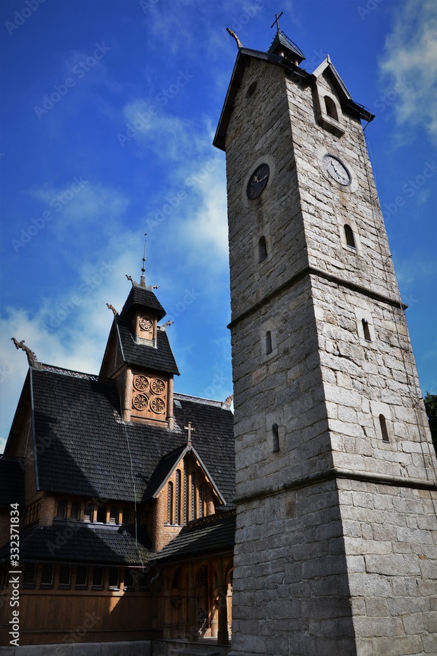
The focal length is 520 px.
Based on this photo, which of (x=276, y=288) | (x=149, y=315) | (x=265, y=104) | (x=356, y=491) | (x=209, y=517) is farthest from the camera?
(x=149, y=315)

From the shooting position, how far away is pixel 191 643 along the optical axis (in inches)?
574

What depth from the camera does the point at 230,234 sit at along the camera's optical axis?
1366 centimetres

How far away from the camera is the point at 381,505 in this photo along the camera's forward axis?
8750 millimetres

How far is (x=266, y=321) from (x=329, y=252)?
194 centimetres

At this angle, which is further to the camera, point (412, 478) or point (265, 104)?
point (265, 104)

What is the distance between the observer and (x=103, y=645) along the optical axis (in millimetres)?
15664

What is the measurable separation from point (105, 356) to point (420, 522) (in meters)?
18.5

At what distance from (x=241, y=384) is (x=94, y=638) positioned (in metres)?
9.98

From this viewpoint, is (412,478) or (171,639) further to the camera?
(171,639)

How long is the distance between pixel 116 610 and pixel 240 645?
8373 mm

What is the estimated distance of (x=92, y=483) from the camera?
57.7 feet

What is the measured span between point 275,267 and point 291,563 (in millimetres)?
5927

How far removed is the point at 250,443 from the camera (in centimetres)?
1074

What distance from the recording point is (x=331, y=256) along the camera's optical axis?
1098 cm

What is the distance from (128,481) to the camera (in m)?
18.7

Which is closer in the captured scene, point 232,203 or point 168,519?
point 232,203

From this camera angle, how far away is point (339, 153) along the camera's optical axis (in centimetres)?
1306

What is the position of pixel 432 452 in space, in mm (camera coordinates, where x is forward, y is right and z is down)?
(10148, 4162, 2412)

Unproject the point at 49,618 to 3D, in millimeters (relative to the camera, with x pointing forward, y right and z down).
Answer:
(15078, -4879, 8368)

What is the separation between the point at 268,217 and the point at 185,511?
457 inches

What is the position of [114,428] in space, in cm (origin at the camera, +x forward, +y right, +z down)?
(2052, -409, 392)

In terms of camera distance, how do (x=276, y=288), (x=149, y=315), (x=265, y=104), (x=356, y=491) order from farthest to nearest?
(x=149, y=315) > (x=265, y=104) > (x=276, y=288) > (x=356, y=491)
